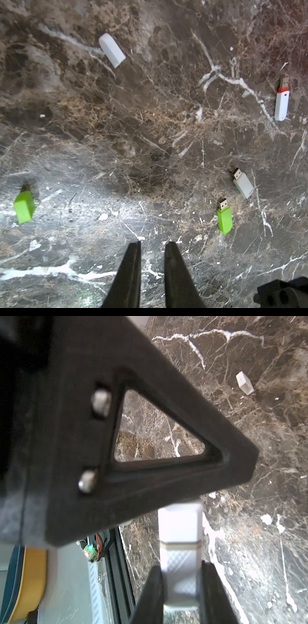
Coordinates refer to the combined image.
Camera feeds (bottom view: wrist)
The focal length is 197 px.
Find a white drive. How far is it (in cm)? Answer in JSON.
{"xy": [181, 561], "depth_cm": 8.6}
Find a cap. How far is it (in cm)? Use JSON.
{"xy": [181, 524], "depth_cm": 8.1}
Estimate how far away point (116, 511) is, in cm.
6.3
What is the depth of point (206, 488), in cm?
7.9
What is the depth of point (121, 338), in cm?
5.0
